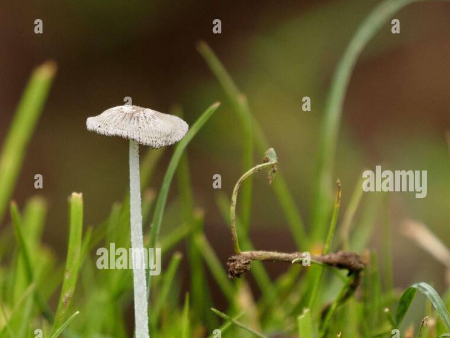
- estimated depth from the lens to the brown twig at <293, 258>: 20 centimeters.
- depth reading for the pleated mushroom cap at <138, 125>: 18 centimeters.
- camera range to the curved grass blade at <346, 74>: 26 centimeters.
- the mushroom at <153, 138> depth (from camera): 18 centimeters.
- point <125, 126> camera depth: 18 centimeters.
